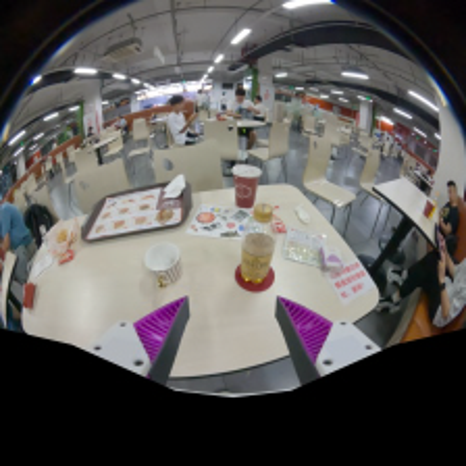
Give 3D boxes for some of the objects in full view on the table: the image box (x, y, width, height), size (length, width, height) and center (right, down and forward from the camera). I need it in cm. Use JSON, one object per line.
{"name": "white paper cup", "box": [144, 243, 37, 42], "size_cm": [8.4, 8.1, 5.8], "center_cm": [-15.3, 7.3, 37.8]}

